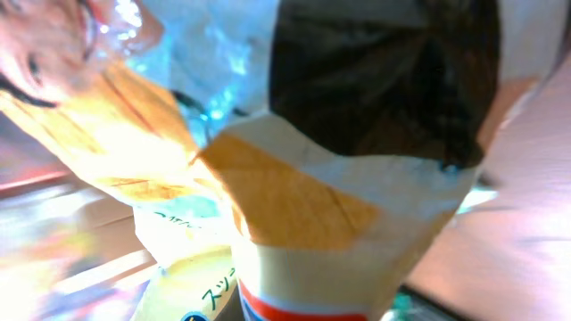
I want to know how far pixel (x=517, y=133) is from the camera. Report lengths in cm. 32.1 centimetres.
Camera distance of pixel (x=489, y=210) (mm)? 373 millimetres.
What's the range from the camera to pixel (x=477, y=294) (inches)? 16.5 inches.
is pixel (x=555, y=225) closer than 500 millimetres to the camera Yes.
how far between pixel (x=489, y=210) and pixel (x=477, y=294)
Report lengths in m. 0.141 metres.
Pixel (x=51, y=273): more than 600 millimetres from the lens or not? Yes.
